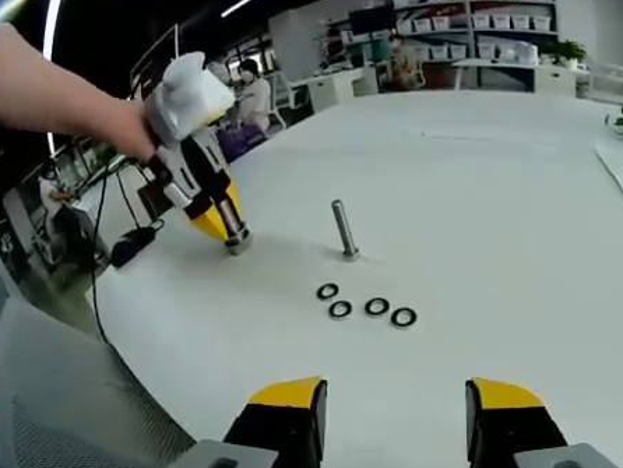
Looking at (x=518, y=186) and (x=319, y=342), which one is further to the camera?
(x=518, y=186)

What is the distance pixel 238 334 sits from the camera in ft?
0.821

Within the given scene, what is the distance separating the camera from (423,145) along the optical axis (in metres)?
0.481

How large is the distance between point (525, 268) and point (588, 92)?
2.968 meters

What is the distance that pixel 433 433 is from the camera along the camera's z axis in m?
0.129

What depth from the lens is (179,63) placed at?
8.64 inches

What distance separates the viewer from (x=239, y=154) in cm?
228.6

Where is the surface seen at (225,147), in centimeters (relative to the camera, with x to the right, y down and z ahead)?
(-73.3, -70.5, 230.4)

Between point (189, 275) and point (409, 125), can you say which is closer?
point (189, 275)

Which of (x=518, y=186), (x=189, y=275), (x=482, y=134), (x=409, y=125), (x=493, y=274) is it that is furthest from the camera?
(x=409, y=125)

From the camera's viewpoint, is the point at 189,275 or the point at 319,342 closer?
the point at 319,342

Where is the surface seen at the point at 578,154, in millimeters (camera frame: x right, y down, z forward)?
(422, -145, 322)

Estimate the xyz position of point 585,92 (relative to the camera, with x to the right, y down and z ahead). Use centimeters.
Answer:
(236.9, -141.4, 158.4)

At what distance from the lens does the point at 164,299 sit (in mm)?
340

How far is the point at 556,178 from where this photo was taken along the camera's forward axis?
28.8 cm

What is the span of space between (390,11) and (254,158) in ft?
11.923

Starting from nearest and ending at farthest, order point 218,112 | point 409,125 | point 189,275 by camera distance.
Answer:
point 218,112 < point 189,275 < point 409,125

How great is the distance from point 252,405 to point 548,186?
38.8 centimetres

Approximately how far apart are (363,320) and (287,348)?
6.5cm

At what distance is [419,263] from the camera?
0.817ft

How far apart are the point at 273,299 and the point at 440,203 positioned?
8.45 inches

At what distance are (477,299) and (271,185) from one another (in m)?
0.410

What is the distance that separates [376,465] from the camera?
0.126 m
